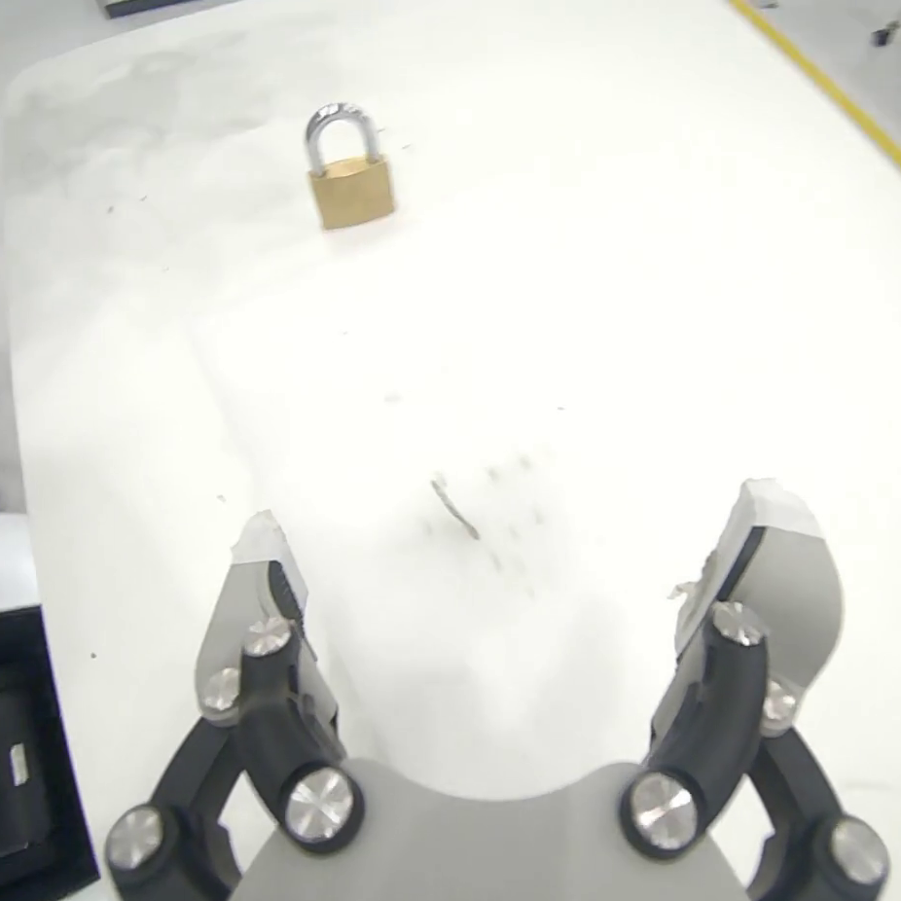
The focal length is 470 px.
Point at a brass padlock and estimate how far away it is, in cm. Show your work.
Pixel: (352, 191)
Opposite edges: (310, 172), (381, 154)
Size in the image = √((381 − 310)² + (172 − 154)²) = 73 px
Physical size ≈ 4.1 cm
Distance = focal length × physical size ÷ size in the image = 470 × 4.1 ÷ 73 = 26.4 cm
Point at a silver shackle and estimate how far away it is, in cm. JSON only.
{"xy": [336, 112], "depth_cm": 23.4}
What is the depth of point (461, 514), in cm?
21.7
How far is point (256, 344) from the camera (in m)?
0.244
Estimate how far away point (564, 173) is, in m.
0.296
